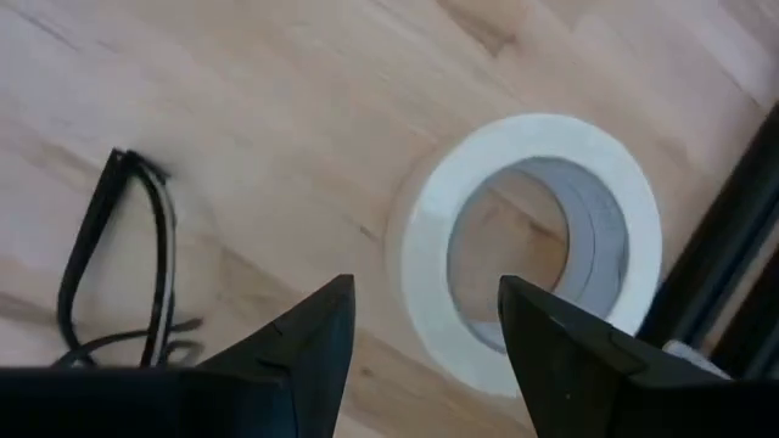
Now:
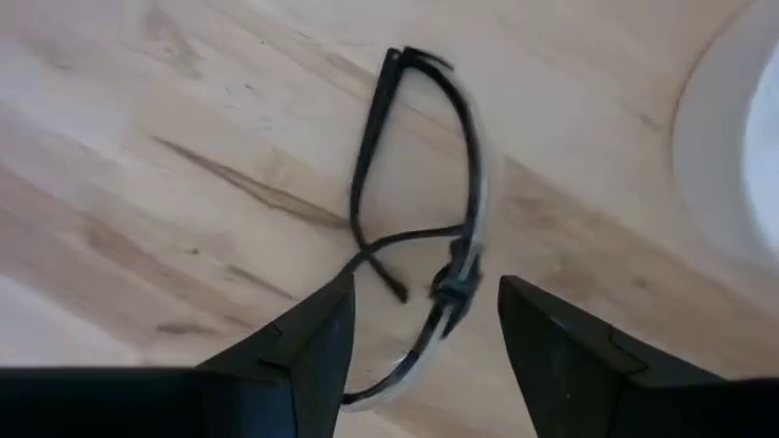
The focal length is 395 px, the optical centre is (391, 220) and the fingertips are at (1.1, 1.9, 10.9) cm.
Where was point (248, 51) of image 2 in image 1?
out of view
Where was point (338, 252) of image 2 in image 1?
[50, 352]
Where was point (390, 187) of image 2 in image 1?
[111, 287]
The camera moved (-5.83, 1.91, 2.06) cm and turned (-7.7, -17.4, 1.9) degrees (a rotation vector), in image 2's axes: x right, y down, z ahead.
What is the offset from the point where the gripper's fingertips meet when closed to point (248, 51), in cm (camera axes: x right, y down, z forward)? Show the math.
In image 1: out of view, so can't triangulate
Depth by eye ≈ 16.1 cm
Right of the camera = (x - centre x) * depth / focal length = (248 - 391) * 16.1 / 395 = -5.8 cm
Down from the camera = (y - centre y) * depth / focal length = (51 - 220) * 16.1 / 395 = -6.9 cm
Offset = (right, down, depth) - fingertips = (-5.8, -6.9, 16.1) - (1.1, 1.9, 10.9) = (-6.9, -8.8, 5.2) cm
Between the fingers? no
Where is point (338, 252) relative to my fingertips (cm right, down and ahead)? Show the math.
In image 1: (50, 352)
Lens distortion: small
With the camera's turn undone = (50, 352) rotated by (7.7, 17.4, -1.9) degrees = (229, 285)
Disparity in x = 229 - 338 = -109 px
Pixels from centre = 229 - 391 = -162 px
Depth = (focal length * move right - pixels from centre * move ahead) / disparity = (395 * (-5.83) - (-162) * 2.06) / (-109) = (-2302.85 - (-333.72)) / (-109) = -1969.13 / (-109) = 18.1 cm
Right of the camera = (x - centre x) * depth / focal length = (338 - 391) * 18.1 / 395 = -2.4 cm
Down from the camera = (y - centre y) * depth / focal length = (252 - 220) * 18.1 / 395 = 1.5 cm
Offset = (right, down, depth) - fingertips = (-2.4, 1.5, 18.1) - (1.1, 1.9, 10.9) = (-3.5, -0.4, 7.2) cm
Between the fingers? no
